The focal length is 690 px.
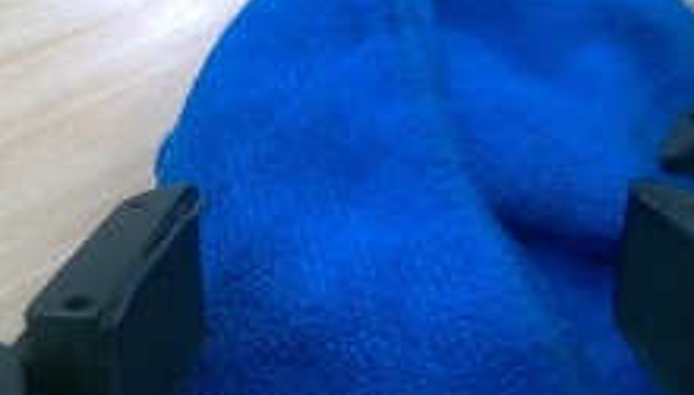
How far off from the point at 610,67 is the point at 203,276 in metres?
0.122

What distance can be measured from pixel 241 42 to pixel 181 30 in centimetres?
7.4

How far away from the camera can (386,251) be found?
0.114m

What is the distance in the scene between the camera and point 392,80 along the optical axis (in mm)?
129

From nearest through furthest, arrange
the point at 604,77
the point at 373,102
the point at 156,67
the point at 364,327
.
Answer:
the point at 364,327 < the point at 373,102 < the point at 604,77 < the point at 156,67

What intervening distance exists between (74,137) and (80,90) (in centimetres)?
1.8

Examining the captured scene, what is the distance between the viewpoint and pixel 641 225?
9.3 centimetres

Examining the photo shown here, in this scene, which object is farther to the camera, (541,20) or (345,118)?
(541,20)

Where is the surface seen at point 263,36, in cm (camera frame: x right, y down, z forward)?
(-1.7, -3.3, 13.9)

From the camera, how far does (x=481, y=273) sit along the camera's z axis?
0.108m

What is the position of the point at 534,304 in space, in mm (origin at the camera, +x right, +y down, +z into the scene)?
(27, 15, 99)

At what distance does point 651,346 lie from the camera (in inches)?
3.59

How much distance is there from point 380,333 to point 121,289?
0.046 meters

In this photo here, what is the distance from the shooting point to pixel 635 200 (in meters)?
0.095

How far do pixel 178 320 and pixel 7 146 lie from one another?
4.49 inches

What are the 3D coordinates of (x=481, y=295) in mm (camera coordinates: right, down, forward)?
(21, 15, 106)

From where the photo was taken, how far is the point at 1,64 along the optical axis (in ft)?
0.625

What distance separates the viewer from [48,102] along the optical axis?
0.184 meters

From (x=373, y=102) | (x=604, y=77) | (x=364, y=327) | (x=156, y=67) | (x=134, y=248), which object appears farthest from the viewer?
(x=156, y=67)

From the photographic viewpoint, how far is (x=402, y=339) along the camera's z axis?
0.105m

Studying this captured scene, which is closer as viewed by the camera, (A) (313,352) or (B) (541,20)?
(A) (313,352)

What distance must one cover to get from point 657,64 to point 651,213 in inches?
3.88
